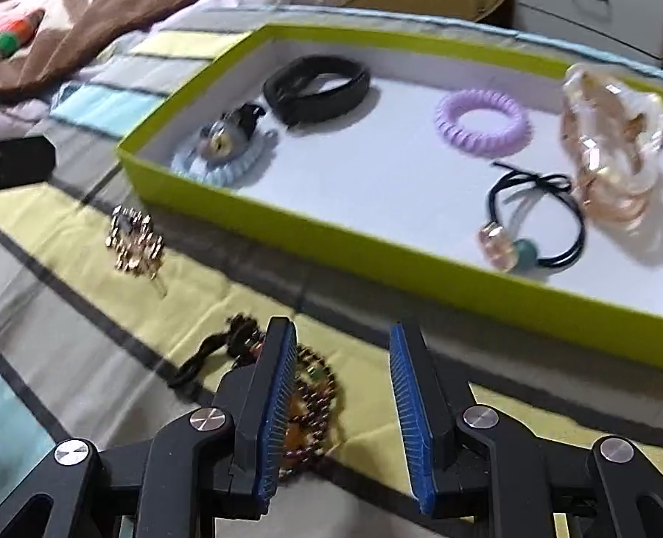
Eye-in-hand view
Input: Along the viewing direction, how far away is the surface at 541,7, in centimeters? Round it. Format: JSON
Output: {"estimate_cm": 80}
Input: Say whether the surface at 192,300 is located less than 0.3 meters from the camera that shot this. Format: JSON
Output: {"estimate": true}
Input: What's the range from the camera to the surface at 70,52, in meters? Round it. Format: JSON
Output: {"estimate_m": 0.52}
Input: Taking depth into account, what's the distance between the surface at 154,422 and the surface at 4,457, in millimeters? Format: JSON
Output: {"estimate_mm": 81}
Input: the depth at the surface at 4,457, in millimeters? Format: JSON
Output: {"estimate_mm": 147}
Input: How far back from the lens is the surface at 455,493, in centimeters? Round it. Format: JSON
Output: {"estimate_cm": 7}
